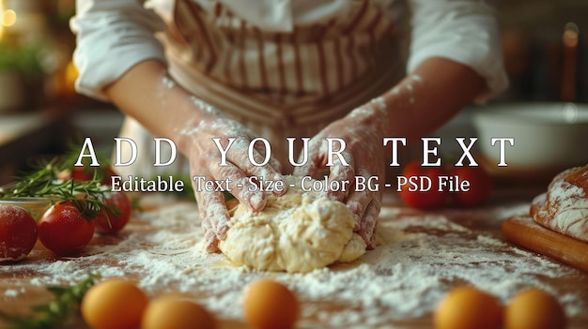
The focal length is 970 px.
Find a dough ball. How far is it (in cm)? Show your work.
Position in the image: (292, 232)
Edges: (219, 244), (352, 227)
Size in the image = √((352 - 219)² + (244 - 227)²) = 134 px
Real size ≈ 14.9 cm
Distance from the camera = focal length · real size / size in the image = 970 · 14.9 / 134 = 107.9 cm
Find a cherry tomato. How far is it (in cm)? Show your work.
Position in the image: (65, 229)
Edges: (39, 220), (90, 239)
Size in the image = √((90 - 39)² + (239 - 220)²) = 54 px
Real size ≈ 6.3 cm
Distance from the camera = focal length · real size / size in the image = 970 · 6.3 / 54 = 113.2 cm
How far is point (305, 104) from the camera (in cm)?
147.2
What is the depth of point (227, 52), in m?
1.442
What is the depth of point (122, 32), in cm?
132.6
